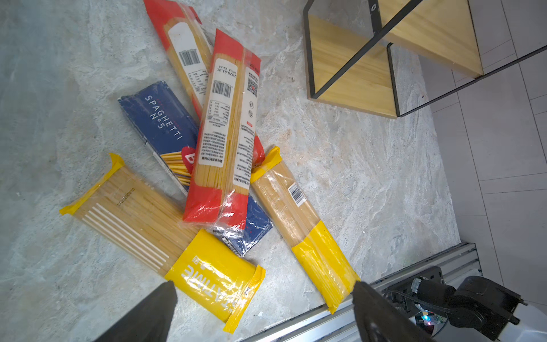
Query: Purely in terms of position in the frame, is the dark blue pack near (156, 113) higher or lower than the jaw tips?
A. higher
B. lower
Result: A.
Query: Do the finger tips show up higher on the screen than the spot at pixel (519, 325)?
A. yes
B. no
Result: A.
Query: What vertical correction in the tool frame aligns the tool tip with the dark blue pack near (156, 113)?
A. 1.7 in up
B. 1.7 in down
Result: A.
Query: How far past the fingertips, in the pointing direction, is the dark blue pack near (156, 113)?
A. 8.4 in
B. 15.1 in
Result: A.
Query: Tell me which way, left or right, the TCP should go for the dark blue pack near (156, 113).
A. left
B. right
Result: A.
